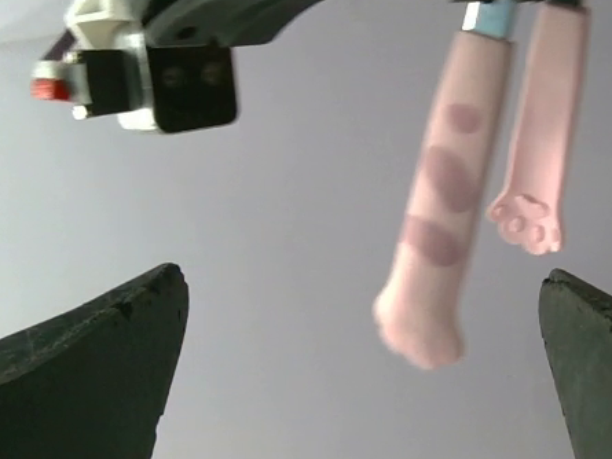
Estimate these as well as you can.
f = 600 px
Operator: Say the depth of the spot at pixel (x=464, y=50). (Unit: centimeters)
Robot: 13.4 cm, roughly.
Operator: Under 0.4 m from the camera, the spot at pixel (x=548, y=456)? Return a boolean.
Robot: false
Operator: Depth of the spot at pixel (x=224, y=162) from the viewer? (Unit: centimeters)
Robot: Depth: 79.7 cm.
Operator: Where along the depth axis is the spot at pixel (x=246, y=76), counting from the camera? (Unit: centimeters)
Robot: The camera is 83.4 cm from the spot at pixel (x=246, y=76).
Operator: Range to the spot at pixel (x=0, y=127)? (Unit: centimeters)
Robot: Looks like 89.1 cm.
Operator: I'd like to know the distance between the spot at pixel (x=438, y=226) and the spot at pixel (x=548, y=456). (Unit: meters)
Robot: They're about 0.568 m apart.
